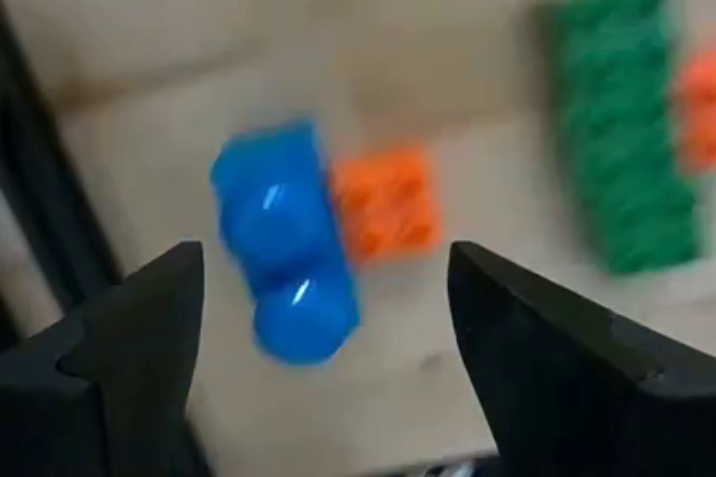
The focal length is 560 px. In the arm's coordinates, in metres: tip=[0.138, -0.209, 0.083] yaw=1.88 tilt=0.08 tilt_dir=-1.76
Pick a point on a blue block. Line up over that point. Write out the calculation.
Blue block: at (282, 235)
Spot straight below the gripper: (329, 175)
Error right in the picture ~ -0.013 m
Error up in the picture ~ -0.011 m
Picture right, in the arm's axes = (cos(yaw), sin(yaw)) = (cos(1.88), sin(1.88)) = (-0.304, 0.953)
Picture up, in the arm's axes = (-sin(yaw), cos(yaw)) = (-0.953, -0.304)
Move = error right * picture right + error up * picture up = -0.013 * (-0.304, 0.953) + (-0.011) * (-0.953, -0.304) = (0.014, -0.009) m
Goal = tip + move = (0.138, -0.209) + (0.014, -0.009) = (0.152, -0.218) m
Length of the move = sqrt(0.014**2 + (-0.009)**2) = 0.017 m
Lined up already (within 0.02 m)? 0.017 < 0.02, so yes
